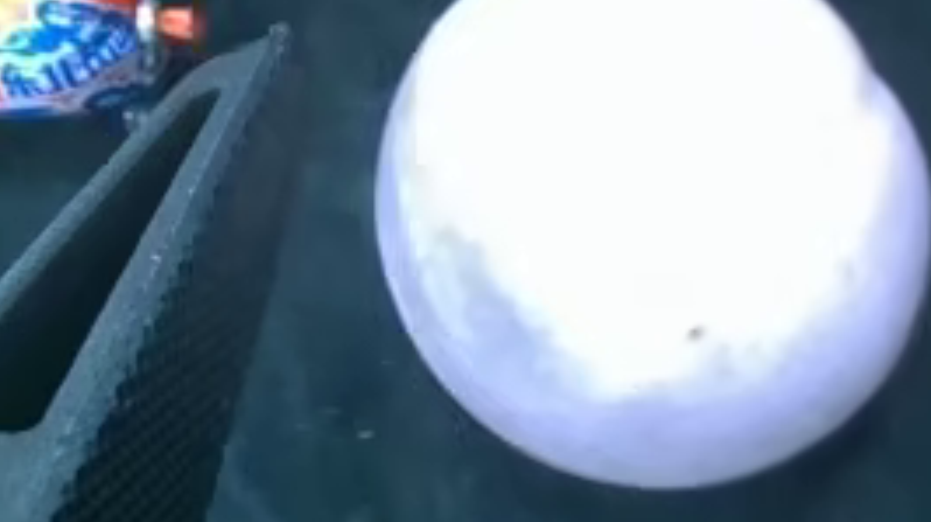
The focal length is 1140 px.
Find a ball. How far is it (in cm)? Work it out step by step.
Pixel: (659, 250)
Edge pixels: (448, 9), (852, 413)
Size in pixels = √((852 - 448)² + (413 - 9)²) = 571 px
Real size ≈ 6.6 cm
Distance = focal length × real size / size in pixels = 1140 × 6.6 / 571 = 13.2 cm
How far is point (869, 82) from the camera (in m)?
0.129
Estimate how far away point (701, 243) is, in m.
0.120
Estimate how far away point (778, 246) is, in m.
0.119
